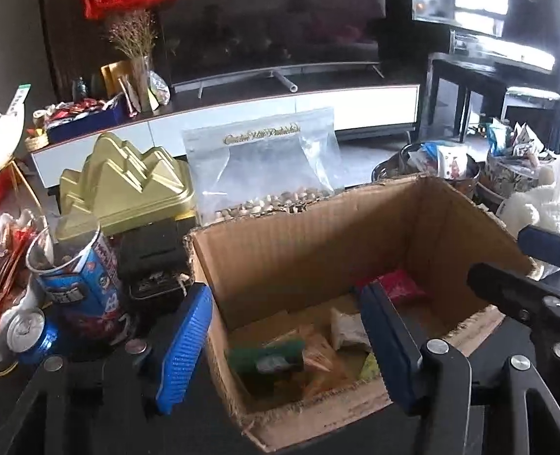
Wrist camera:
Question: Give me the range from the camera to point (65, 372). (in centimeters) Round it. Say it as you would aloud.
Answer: seven centimetres

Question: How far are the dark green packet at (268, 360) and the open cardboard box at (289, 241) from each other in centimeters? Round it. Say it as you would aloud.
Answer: eleven centimetres

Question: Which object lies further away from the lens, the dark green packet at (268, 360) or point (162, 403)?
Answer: the dark green packet at (268, 360)

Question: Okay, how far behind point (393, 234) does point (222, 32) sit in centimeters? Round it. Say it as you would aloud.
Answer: ninety centimetres

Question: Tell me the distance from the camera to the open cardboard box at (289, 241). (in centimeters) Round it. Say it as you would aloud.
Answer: twenty-six centimetres

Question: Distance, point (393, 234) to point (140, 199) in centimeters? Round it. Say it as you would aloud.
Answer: thirty centimetres

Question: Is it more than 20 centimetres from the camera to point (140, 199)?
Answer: yep

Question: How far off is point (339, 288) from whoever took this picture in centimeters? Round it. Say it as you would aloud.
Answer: thirty-three centimetres

